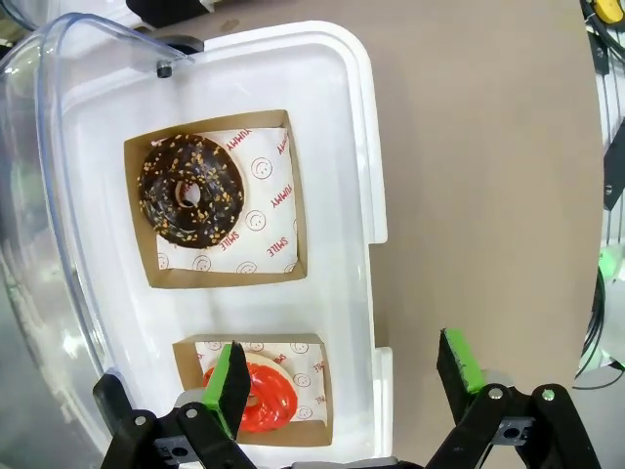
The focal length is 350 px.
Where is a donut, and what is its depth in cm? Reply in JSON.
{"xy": [189, 181], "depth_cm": 26.5}
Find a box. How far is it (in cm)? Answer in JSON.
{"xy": [138, 147], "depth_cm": 26.3}
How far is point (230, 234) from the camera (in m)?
0.302
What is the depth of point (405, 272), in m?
0.307
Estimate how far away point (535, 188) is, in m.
0.281
